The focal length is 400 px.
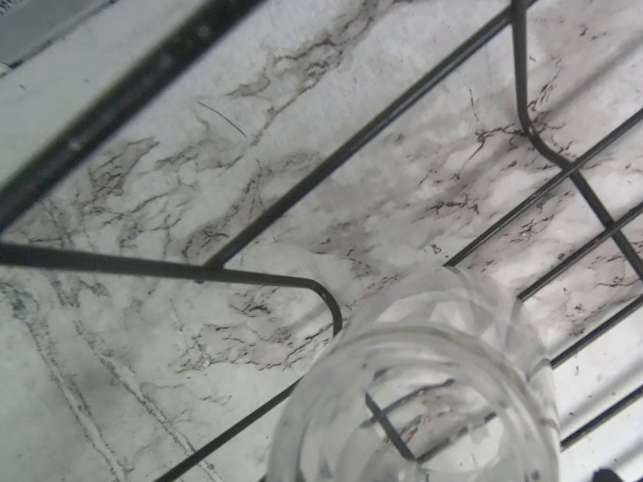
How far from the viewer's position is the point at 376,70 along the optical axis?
0.18m

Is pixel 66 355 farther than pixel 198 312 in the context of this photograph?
Yes

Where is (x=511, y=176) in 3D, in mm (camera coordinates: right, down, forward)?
(80, -26, 156)

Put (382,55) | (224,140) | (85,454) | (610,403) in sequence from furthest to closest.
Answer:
(85,454), (224,140), (382,55), (610,403)

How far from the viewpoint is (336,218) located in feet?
0.61

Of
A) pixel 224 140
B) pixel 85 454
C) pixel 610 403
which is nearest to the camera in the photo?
pixel 610 403

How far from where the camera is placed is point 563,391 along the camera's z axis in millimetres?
144

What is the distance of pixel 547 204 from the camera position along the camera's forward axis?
0.492ft

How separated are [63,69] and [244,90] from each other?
3.68 inches

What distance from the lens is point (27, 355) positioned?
242 millimetres

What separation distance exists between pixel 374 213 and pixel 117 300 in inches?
5.21

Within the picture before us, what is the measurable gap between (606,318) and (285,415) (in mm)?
136

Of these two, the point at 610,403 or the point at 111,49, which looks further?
the point at 111,49

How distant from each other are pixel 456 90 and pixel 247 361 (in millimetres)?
149

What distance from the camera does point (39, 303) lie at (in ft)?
0.79

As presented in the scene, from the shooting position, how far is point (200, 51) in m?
0.07

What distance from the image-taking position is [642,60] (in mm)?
138

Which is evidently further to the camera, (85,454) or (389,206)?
(85,454)

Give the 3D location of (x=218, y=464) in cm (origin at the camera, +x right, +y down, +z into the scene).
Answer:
(-4.6, 9.9, 20.2)

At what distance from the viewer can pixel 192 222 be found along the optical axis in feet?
0.69

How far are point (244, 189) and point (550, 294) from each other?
0.14m

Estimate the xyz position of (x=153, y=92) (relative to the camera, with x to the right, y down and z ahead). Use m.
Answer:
(-0.025, -0.022, 0.076)

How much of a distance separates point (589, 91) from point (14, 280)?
0.28 m
